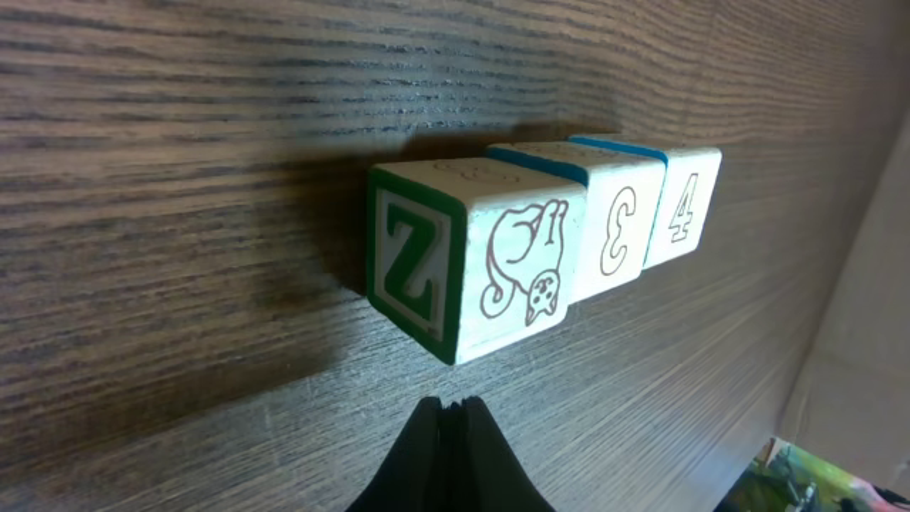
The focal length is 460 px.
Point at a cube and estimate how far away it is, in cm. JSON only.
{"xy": [475, 218], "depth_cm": 6.9}
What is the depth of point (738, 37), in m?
0.173
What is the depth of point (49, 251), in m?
0.063
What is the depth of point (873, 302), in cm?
50.1
